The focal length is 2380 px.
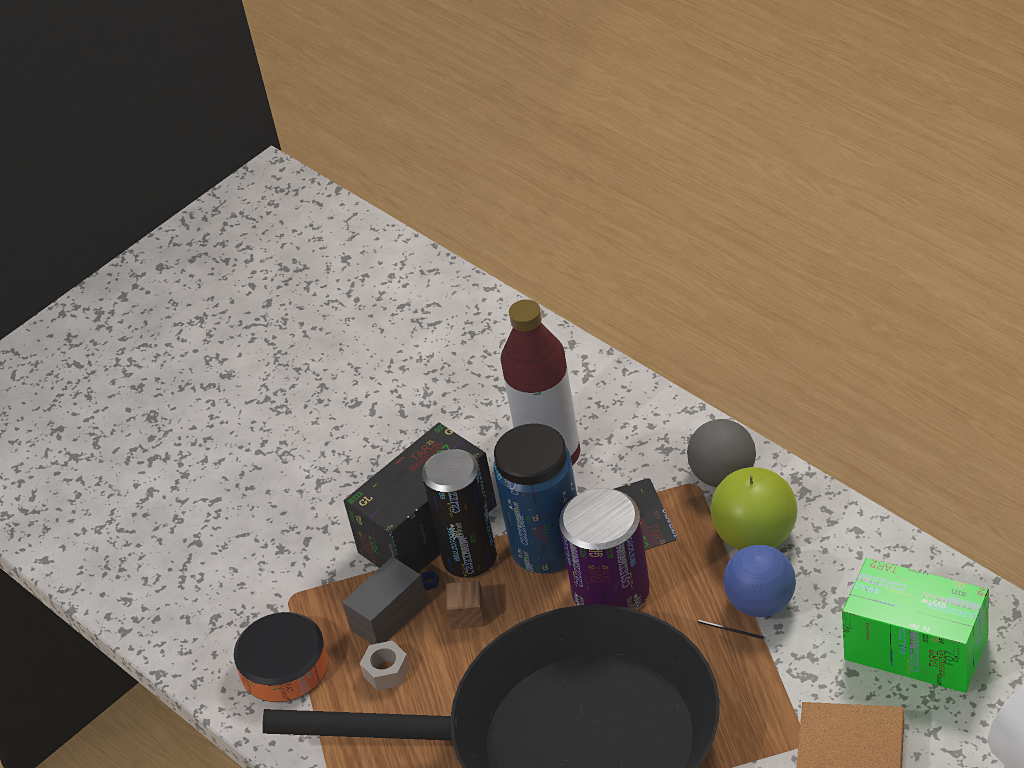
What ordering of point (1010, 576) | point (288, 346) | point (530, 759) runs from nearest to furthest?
point (530, 759) < point (288, 346) < point (1010, 576)

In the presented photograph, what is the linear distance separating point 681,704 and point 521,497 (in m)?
0.24

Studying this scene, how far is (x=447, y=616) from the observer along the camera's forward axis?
223.2cm

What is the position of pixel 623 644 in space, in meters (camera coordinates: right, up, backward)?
(0.103, -0.240, -2.189)

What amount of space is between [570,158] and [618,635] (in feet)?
5.19

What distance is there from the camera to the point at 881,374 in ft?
10.70

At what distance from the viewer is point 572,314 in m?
3.42

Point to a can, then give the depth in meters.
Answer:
(459, 513), 2.216 meters

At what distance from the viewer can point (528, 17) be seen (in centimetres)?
392.0

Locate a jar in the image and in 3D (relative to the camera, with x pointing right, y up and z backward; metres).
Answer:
(534, 494), at (0.021, -0.102, -2.191)

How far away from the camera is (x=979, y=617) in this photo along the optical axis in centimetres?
209.7

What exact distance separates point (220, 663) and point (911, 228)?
1.55 m

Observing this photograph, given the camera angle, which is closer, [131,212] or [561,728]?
[561,728]

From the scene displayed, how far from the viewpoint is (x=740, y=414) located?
3243mm

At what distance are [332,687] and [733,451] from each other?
442 mm

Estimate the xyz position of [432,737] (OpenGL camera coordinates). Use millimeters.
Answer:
(-71, -314, -2118)

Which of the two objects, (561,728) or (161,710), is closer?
(561,728)

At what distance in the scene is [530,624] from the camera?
2.19 metres

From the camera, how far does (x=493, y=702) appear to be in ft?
7.12
